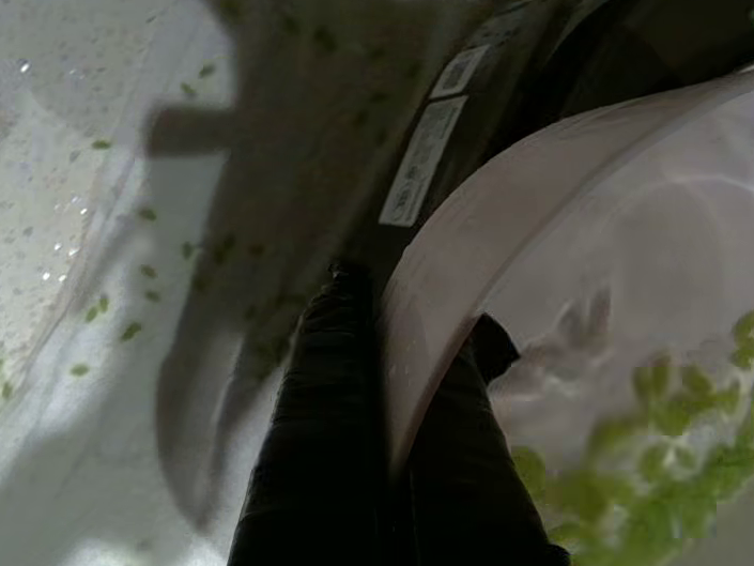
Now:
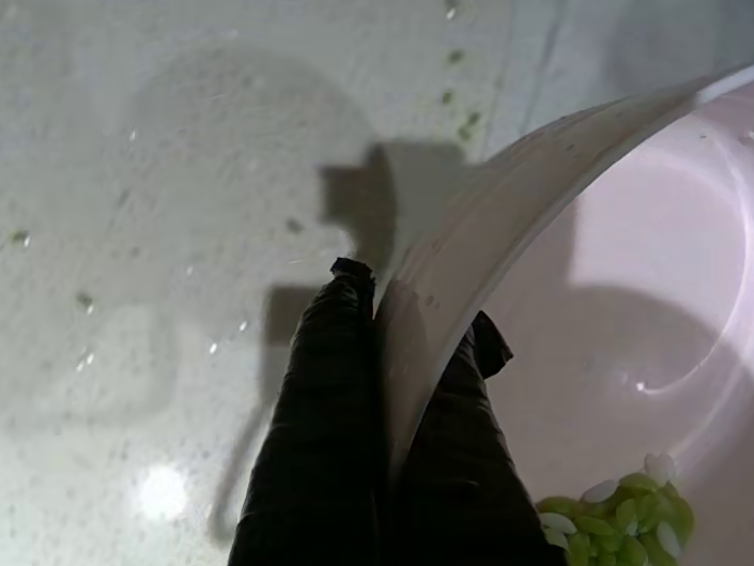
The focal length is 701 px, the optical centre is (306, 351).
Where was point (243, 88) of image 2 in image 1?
out of view
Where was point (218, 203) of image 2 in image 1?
out of view
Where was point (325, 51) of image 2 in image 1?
out of view
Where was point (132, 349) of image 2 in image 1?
out of view
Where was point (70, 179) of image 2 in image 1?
out of view
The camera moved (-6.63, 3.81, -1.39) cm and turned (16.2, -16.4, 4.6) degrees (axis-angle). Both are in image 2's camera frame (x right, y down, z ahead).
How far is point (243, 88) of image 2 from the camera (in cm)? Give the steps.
Same point in image 1: out of view, so can't triangulate
Depth ~ 35.1 cm
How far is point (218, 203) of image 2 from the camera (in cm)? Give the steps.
Same point in image 1: out of view, so can't triangulate
Depth ~ 34.7 cm
